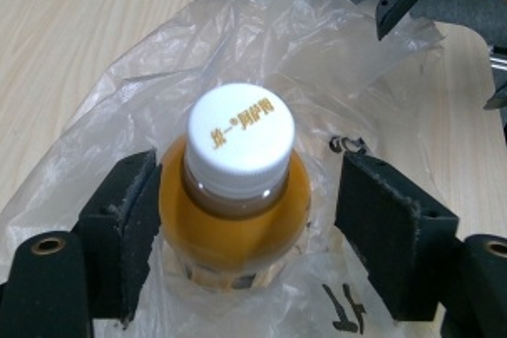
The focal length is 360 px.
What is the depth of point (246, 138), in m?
0.09
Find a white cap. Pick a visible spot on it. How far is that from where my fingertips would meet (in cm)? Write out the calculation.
Where the fingertips would meet: pixel (248, 179), depth ~ 11.4 cm
White cap: pixel (243, 133), depth ~ 9.2 cm
Ahead = object depth - fingertip depth = 9.2 - 11.4 = -2.2 cm
Right of the fingertips ~ -0.3 cm
Down from the fingertips ~ -1.3 cm
Distance = sqrt(ahead**2 + right**2 + down**2) = sqrt((-2.2)**2 + (-0.3)**2 + (-1.3)**2) = 2.6 cm
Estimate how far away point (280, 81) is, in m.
0.24
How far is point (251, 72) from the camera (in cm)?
21.9
